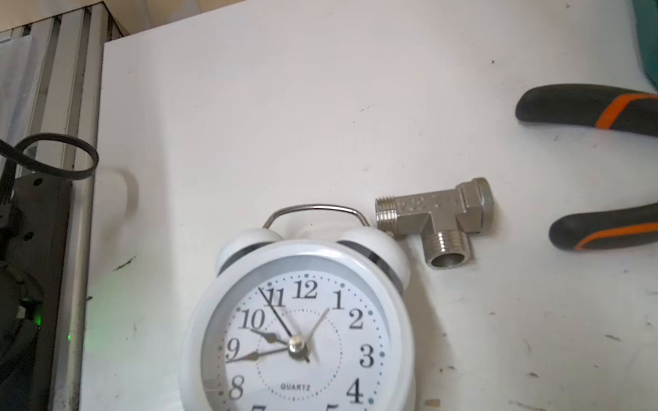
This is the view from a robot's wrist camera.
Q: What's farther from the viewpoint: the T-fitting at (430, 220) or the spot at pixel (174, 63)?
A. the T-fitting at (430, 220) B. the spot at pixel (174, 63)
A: B
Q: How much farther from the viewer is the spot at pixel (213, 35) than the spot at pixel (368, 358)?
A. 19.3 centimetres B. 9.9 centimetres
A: A
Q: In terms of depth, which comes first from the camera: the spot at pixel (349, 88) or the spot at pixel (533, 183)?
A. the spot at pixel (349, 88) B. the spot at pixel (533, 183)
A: B
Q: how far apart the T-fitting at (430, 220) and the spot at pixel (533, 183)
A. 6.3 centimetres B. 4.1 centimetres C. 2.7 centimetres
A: A
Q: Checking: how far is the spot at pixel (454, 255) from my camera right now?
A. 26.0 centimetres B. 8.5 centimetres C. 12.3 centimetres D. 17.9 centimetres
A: D
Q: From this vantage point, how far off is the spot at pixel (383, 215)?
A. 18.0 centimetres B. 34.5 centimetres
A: A
